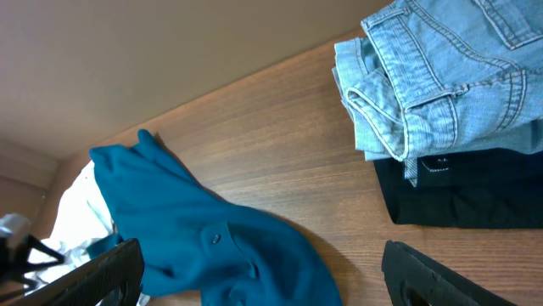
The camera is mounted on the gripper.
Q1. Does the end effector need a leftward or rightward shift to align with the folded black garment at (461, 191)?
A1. right

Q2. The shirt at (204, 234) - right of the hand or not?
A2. No

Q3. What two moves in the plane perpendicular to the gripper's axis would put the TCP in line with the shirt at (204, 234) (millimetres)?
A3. 79 left and 154 down

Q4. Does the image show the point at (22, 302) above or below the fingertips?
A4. Below

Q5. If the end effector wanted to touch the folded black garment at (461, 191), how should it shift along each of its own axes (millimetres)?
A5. 185 right, 72 down and 153 forward

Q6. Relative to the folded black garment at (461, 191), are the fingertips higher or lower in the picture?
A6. Lower

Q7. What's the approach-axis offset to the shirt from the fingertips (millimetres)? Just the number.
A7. 186

